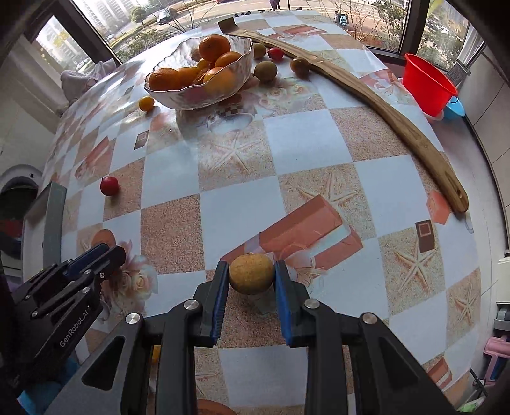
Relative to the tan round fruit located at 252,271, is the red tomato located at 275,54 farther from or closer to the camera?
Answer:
Farther.
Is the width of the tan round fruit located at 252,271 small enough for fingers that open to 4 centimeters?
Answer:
Yep.
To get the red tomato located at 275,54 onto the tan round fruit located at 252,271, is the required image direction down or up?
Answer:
Down.
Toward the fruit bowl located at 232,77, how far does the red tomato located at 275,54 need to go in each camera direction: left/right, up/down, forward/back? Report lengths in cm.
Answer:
Left: 4.8 centimeters / down: 7.9 centimeters / back: 3.7 centimeters.
